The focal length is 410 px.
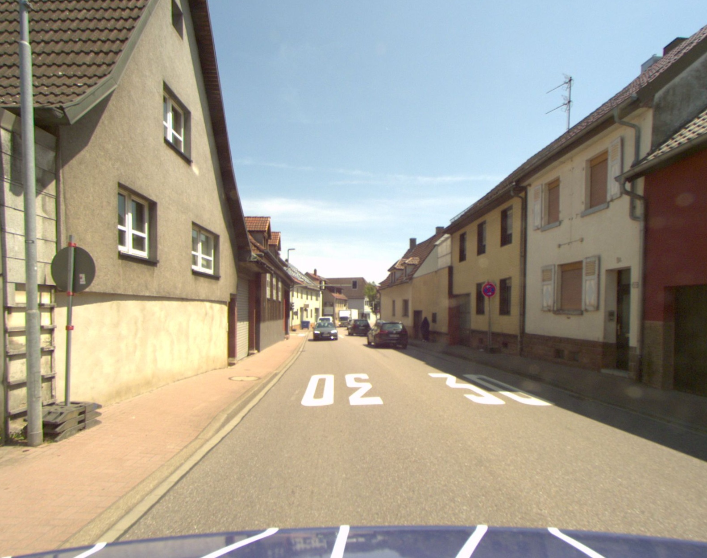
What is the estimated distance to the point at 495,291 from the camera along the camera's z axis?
1679 centimetres

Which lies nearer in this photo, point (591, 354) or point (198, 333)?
point (198, 333)

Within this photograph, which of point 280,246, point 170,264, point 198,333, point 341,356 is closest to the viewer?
point 170,264

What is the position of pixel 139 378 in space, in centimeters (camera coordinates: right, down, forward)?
(-398, 185, 727)

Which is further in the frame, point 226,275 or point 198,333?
point 226,275

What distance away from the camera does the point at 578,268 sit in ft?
38.9

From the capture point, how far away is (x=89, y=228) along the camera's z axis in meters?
6.02

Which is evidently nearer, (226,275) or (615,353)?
(615,353)

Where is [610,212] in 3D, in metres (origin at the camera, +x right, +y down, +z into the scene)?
(6.32, -1.58, 10.42)

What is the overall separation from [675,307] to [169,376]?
10.6 m

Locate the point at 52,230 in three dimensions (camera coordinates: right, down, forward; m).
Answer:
(-3.91, -0.61, 5.29)

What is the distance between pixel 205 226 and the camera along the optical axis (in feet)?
34.6

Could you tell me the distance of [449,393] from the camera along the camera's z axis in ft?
28.8

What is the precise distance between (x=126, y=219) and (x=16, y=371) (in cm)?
350

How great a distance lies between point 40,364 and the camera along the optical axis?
16.5 feet

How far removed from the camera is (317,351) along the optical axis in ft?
67.1

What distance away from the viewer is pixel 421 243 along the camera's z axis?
1571 inches

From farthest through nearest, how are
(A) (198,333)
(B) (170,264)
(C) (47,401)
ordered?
1. (A) (198,333)
2. (B) (170,264)
3. (C) (47,401)

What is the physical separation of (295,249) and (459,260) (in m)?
20.3

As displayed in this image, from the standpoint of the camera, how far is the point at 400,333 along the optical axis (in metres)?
20.0

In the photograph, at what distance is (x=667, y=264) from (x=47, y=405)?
36.6 feet

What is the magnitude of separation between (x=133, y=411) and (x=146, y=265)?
109 inches

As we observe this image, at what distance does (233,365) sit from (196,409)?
6.47m
